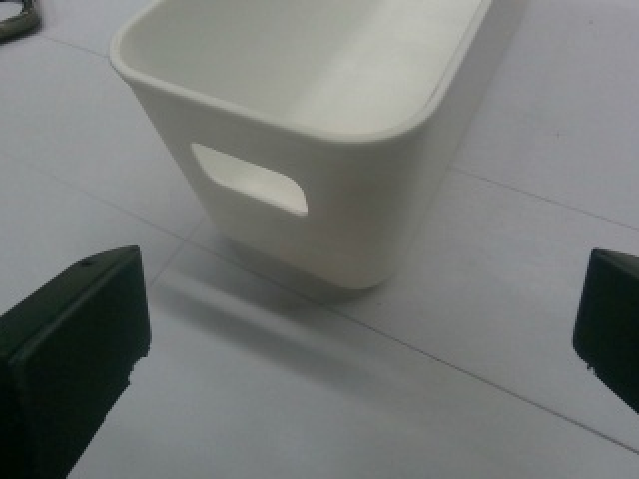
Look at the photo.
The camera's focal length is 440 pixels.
> What is the distance between the camera and point (84, 254)?
20.5 cm.
> What is the distance between the camera and point (136, 390)?
17.0 cm.
> What is the distance between the camera and point (166, 28)?
14.3 cm.
> What is the distance between the camera and point (316, 434)?
15.8 cm.
> What is the distance between the camera and point (164, 214)?
21.5 cm.
